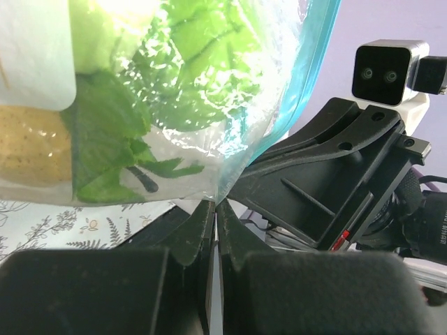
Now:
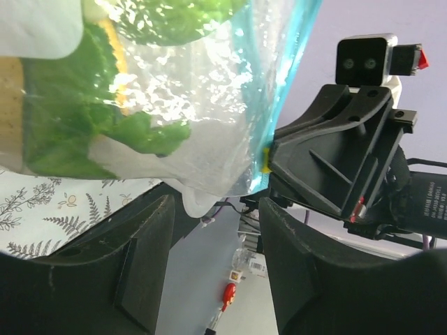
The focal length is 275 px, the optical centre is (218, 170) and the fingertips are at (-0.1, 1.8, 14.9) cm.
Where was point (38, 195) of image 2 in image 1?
[61, 222]
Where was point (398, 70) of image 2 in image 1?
[425, 86]
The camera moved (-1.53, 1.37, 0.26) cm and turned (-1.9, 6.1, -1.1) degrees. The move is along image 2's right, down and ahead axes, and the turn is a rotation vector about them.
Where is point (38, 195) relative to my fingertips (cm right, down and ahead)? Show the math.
Match in image 1: (61, 222)
Lens distortion: small
Without the rotation = (61, 222) rotated by (1.9, -6.1, 1.1) degrees = (20, 212)
Disparity in x = 20 - 38 = -18 px
Pixels from centre = 20 - 218 = -198 px
Depth = (focal length * move right - pixels from centre * move ahead) / disparity = (275 * (-1.53) - (-198) * 0.26) / (-18) = (-420.75 - (-51.48)) / (-18) = -369.27 / (-18) = 20.5 cm
Right of the camera ≈ -13.6 cm
Down from the camera ≈ 1.9 cm
From the fingertips = (right, down, depth) - fingertips = (-13.6, 1.9, 20.5) - (-0.1, 1.8, 14.9) = (-13.5, 0.1, 5.6) cm
Would closing now pinch that exact spot? no
